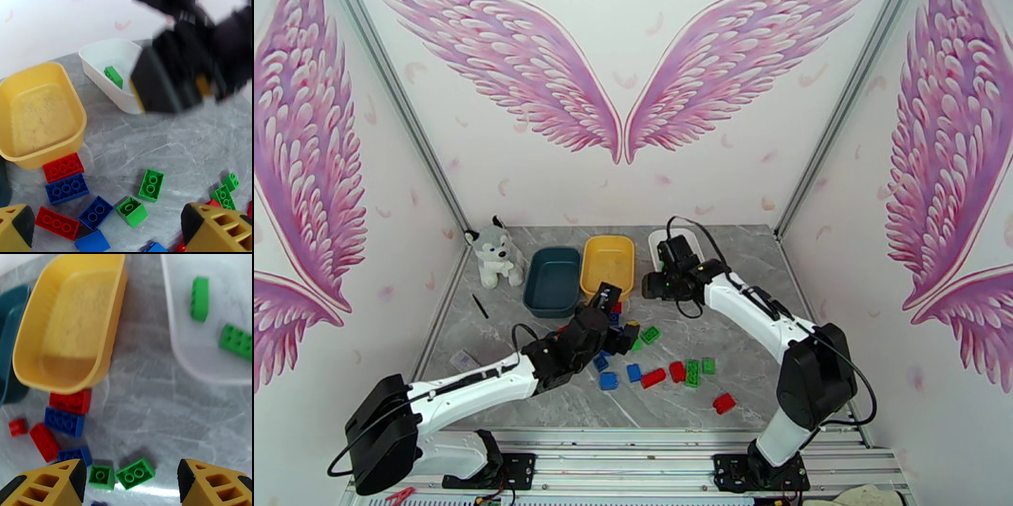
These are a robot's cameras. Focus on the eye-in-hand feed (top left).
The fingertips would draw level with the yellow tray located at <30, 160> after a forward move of 13.6 cm.
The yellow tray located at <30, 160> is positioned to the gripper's left.
